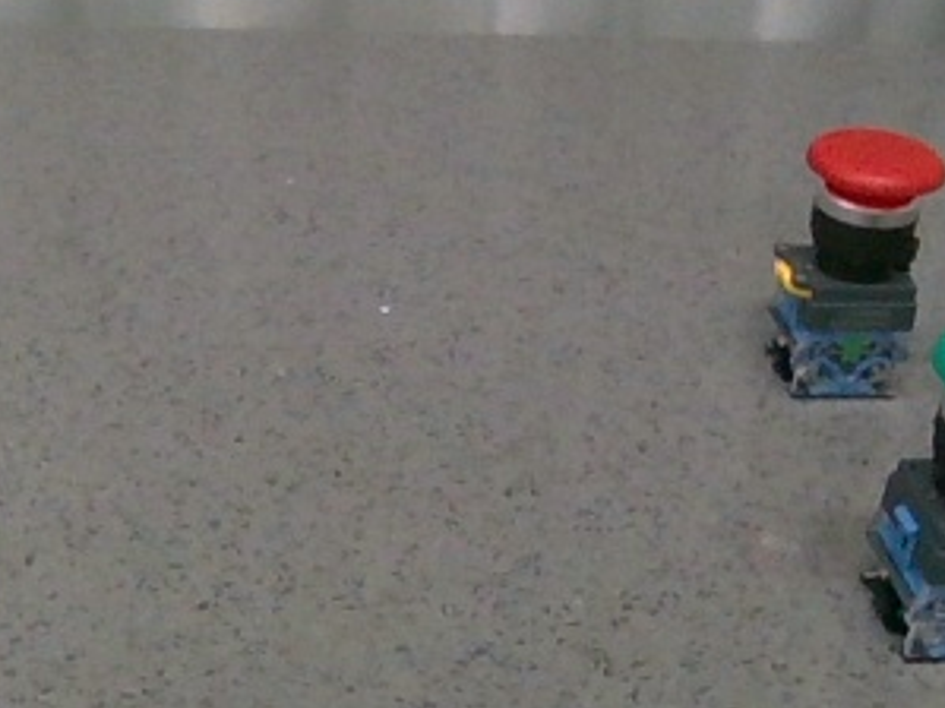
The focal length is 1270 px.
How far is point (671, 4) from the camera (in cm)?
68.6
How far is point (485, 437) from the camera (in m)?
0.37
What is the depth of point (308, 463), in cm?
35.7
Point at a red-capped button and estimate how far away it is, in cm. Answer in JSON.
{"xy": [877, 165], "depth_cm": 35.6}
